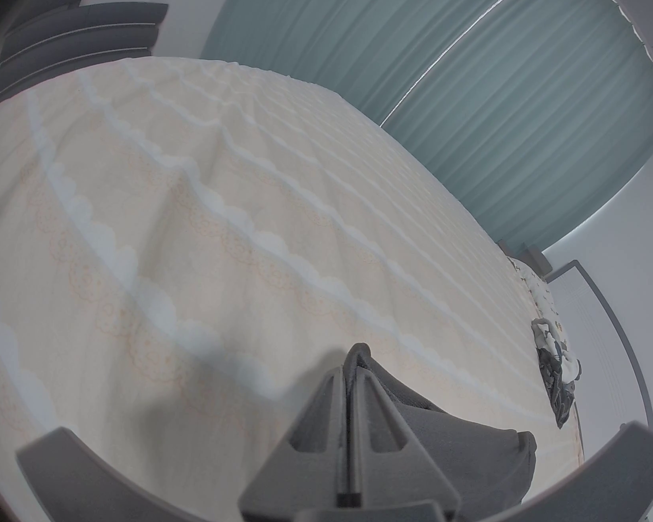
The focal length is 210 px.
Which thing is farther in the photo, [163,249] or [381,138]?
[381,138]

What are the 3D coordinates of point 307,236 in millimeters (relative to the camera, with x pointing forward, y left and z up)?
(163, 15, 19)

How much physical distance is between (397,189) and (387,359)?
0.343m

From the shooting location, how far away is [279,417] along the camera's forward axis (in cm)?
8.2

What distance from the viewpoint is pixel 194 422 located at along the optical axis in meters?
0.063

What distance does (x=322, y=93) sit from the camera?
70.1 cm

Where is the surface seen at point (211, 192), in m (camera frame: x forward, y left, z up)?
(0.135, 0.082, 0.048)

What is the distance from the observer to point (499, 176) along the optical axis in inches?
43.29

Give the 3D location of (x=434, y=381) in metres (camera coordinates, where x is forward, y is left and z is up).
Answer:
(0.145, -0.091, -0.104)

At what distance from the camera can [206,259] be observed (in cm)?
10.8

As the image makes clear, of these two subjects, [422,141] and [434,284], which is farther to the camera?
[422,141]

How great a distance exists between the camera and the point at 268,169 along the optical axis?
0.187 metres

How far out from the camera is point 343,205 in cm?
22.3

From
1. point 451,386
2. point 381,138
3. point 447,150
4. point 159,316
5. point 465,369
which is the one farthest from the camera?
point 447,150

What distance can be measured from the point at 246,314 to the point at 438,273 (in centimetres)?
25.7

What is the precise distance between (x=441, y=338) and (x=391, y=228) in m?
0.147

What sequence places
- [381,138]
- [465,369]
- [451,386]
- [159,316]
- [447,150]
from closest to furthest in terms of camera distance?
[159,316]
[451,386]
[465,369]
[381,138]
[447,150]

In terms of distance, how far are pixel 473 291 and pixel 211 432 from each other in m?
0.400

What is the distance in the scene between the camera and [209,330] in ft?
0.293

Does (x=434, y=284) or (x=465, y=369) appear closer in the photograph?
(x=465, y=369)

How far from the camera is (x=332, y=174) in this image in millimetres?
256

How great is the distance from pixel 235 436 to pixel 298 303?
79 millimetres

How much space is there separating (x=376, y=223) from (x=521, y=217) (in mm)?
1769
